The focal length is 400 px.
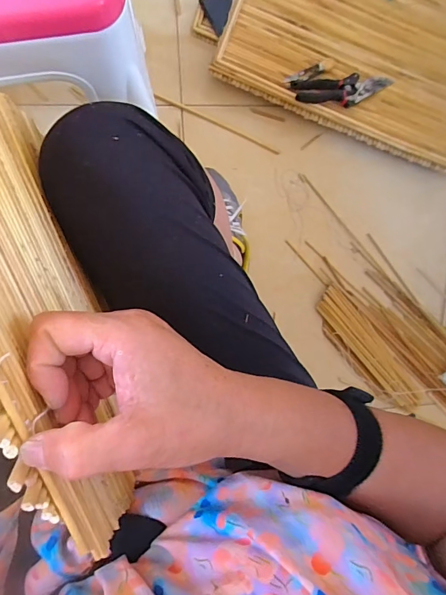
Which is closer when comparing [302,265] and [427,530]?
[427,530]

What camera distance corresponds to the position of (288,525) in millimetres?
226

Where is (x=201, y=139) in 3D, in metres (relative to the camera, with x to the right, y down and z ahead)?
(-0.041, -0.293, 0.737)

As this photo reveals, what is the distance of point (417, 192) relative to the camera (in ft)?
2.618

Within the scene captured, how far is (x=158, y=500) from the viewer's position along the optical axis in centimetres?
27.8

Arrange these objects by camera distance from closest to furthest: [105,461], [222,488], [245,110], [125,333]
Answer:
[105,461], [125,333], [222,488], [245,110]

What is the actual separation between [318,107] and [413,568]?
2.248ft

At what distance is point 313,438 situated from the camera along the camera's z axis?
22.1cm

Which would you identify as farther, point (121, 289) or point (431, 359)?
point (431, 359)

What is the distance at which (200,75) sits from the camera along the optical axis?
73.0 centimetres

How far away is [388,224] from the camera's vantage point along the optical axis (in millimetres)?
803

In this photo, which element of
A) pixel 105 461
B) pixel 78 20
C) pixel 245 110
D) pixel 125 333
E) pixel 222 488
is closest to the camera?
pixel 105 461

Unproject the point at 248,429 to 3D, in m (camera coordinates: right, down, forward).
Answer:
(0.012, 0.066, 0.203)

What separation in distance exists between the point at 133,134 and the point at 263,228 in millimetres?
495

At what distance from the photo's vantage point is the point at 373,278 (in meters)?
0.791

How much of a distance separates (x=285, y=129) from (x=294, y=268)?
26.3 cm

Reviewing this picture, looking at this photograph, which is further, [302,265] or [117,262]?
[302,265]

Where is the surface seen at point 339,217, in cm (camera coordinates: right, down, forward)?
(22.0, -15.2, 77.6)

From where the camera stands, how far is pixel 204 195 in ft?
1.119

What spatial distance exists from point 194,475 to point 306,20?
77.9 centimetres

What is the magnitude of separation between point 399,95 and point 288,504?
761 millimetres

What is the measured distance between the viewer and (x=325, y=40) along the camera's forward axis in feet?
2.386

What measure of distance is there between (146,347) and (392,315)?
28.22 inches
